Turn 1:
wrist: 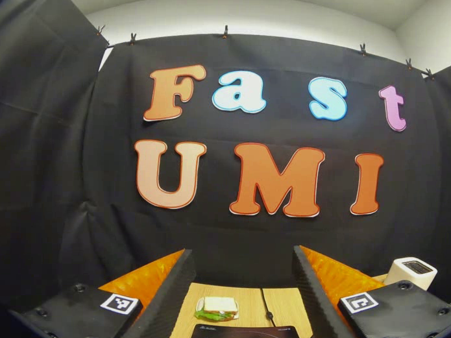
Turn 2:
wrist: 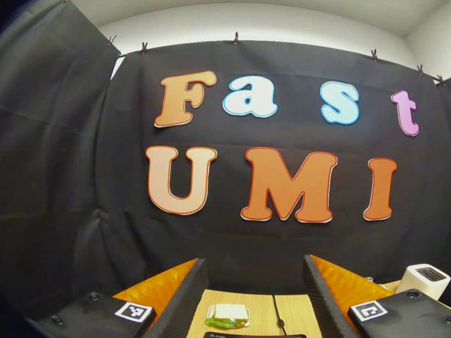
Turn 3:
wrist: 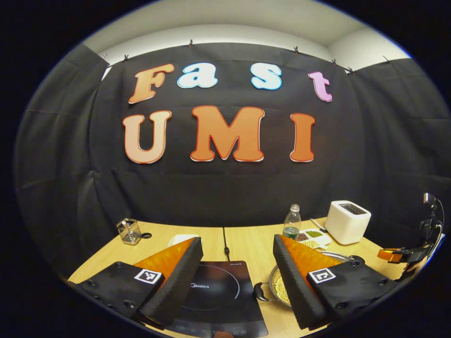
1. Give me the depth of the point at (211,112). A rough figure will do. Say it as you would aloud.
Twenty-seven inches.
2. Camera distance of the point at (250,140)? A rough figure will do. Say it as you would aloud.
Twenty-eight inches.
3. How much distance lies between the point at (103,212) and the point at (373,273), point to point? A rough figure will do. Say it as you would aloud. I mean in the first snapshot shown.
Fifty-two inches.
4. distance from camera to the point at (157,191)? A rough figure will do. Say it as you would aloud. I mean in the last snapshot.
Twenty-nine inches.
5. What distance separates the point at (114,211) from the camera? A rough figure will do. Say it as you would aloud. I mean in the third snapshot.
Twenty-eight inches.
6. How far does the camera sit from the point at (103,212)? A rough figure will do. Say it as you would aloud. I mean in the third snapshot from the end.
Thirty-one inches.
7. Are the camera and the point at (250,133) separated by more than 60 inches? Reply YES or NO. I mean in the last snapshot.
NO.
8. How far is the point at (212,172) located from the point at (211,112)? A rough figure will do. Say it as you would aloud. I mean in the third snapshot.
Thirteen inches.
